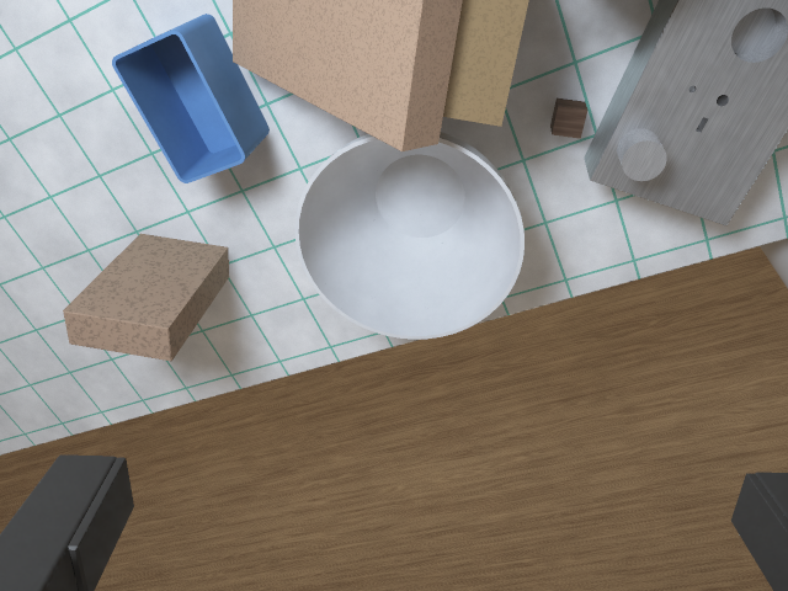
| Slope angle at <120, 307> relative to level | 90° |
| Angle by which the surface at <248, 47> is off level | 40° |
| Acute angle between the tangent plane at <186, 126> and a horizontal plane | 90° |
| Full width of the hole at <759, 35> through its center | 34 millimetres |
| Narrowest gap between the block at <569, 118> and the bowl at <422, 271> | 54 millimetres |
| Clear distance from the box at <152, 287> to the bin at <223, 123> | 89 millimetres |
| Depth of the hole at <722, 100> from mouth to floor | 16 millimetres |
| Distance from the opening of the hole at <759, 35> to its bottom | 25 millimetres |
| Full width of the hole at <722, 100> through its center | 8 millimetres |
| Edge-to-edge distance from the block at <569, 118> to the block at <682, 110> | 14 millimetres |
